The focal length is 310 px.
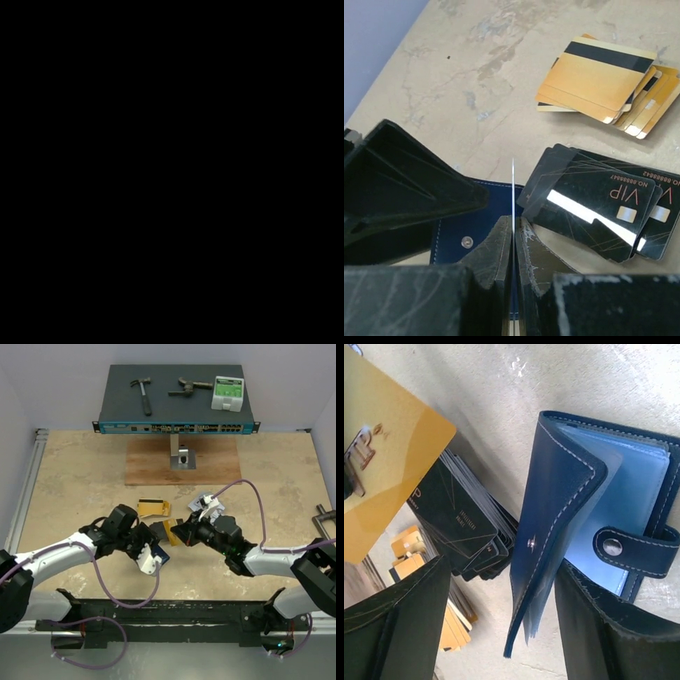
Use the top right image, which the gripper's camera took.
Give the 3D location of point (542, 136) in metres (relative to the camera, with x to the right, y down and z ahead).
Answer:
(0.029, -0.030, 0.292)

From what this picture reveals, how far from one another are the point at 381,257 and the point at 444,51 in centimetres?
35.1

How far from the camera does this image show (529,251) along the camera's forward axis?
95 mm

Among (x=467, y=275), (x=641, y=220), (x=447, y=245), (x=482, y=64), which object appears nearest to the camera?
(x=467, y=275)

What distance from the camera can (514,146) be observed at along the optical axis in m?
0.307

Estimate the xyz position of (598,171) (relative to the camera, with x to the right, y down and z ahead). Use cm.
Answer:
(6.1, 0.3, 21.3)

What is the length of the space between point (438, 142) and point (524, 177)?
14.9 cm

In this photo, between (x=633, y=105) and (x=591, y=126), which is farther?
(x=591, y=126)

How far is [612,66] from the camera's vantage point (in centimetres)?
24.5

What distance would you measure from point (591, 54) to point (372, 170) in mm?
199

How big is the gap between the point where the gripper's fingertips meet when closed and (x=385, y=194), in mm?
77

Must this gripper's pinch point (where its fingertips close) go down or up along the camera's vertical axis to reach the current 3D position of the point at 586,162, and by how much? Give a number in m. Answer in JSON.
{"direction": "up", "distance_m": 0.032}

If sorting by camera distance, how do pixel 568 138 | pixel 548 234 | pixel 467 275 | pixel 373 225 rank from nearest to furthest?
pixel 467 275
pixel 373 225
pixel 548 234
pixel 568 138

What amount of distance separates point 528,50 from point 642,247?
0.846 feet

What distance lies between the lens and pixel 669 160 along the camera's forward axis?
21.6 centimetres

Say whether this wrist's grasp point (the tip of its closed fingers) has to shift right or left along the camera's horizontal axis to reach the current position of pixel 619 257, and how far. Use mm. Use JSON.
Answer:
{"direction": "right", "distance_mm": 65}

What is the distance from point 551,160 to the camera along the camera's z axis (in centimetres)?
24.0

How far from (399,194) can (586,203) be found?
0.397 ft

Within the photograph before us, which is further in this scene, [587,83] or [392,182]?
[587,83]

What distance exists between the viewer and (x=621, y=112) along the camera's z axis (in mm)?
228

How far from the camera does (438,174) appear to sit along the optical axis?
0.627 ft

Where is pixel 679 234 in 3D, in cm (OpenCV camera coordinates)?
(10.9, 4.3, 19.5)

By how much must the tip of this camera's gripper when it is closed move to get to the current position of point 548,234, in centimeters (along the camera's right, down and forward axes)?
(2.9, 2.6, 10.1)

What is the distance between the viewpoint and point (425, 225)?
0.743ft

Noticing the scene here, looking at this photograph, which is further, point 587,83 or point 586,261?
point 587,83

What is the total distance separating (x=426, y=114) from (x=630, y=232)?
32.7 centimetres

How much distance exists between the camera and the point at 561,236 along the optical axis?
24.1 centimetres
